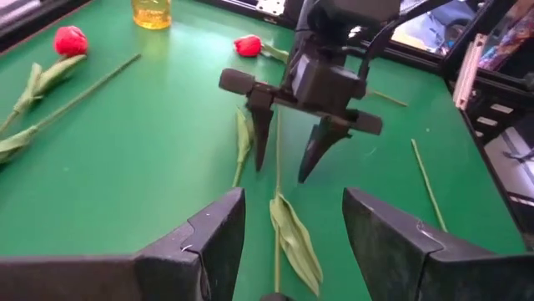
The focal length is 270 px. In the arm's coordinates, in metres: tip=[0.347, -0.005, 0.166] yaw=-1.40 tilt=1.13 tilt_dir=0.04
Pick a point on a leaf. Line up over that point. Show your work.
Leaf: pixel (295, 241)
Going straight down, the gripper lands: below the picture
Offset right in the picture ≈ 0.052 m
Offset up in the picture ≈ 0.057 m
Picture right, in the arm's axes = (cos(yaw), sin(yaw)) = (cos(-1.40), sin(-1.40)) = (0.170, -0.985)
Picture up, in the arm's axes = (-sin(yaw), cos(yaw)) = (0.985, 0.170)
Move = offset right × picture right + offset up × picture up = 0.052 × (0.170, -0.985) + 0.057 × (0.985, 0.170) = (0.065, -0.042) m
Target = tip + move = (0.347, -0.005) + (0.065, -0.042) = (0.412, -0.047) m
Length of the move = √(0.065² + (-0.042)²) = 0.077 m
Lined up already (within 0.02 m)? 0.077 ≥ 0.02, so no
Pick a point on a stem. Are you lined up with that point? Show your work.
Stem: pixel (51, 118)
Going straight down, the gripper lands: below the picture
Offset right in the picture ≈ -0.223 m
Offset up in the picture ≈ 0.176 m
Picture right, in the arm's axes = (cos(yaw), sin(yaw)) = (cos(-1.40), sin(-1.40)) = (0.170, -0.985)
Picture up, in the arm's axes = (-sin(yaw), cos(yaw)) = (0.985, 0.170)
Move = offset right × picture right + offset up × picture up = -0.223 × (0.170, -0.985) + 0.176 × (0.985, 0.170) = (0.135, 0.250) m
Target = tip + move = (0.347, -0.005) + (0.135, 0.250) = (0.482, 0.245) m
Length of the move = √(0.135² + 0.250²) = 0.284 m
Lined up (within 0.02 m)? 0.284 ≥ 0.02, so no
